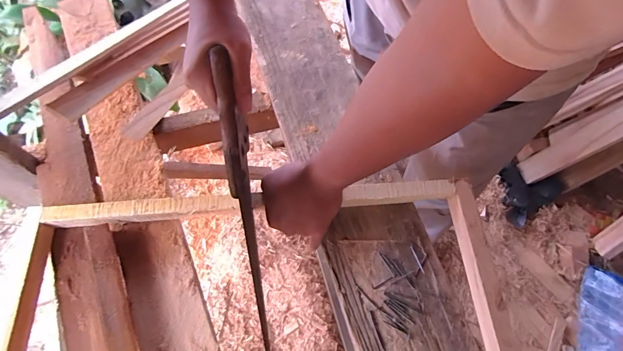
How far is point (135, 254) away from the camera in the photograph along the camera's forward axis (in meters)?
0.515

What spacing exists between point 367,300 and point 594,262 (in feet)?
3.256

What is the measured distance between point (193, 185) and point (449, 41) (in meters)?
0.944

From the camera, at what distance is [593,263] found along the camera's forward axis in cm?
106.9

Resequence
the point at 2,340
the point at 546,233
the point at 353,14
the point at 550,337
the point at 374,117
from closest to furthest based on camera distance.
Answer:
the point at 374,117 < the point at 353,14 < the point at 550,337 < the point at 546,233 < the point at 2,340

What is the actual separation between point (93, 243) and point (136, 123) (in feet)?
0.681

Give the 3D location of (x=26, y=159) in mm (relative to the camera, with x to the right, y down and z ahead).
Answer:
(-440, -25, 537)

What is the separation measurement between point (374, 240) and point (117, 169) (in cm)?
42.0

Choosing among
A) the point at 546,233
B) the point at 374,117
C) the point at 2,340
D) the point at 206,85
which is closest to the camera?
the point at 374,117

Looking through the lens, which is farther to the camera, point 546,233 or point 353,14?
point 546,233

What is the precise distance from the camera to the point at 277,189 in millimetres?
470

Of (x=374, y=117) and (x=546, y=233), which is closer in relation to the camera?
(x=374, y=117)

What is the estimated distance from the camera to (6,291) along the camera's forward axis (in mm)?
1607

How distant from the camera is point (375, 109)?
31.8 cm

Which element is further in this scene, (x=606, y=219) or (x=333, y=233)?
(x=606, y=219)

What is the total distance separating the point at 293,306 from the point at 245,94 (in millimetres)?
672

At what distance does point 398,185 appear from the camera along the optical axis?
0.503 meters

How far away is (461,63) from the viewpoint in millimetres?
236

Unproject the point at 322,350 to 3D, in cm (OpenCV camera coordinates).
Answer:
(2.7, 43.1, 85.7)

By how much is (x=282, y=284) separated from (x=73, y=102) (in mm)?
647

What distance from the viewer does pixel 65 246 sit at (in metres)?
0.501

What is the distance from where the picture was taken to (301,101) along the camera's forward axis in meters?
0.599

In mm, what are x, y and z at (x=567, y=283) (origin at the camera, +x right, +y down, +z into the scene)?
(781, 329, 1062)
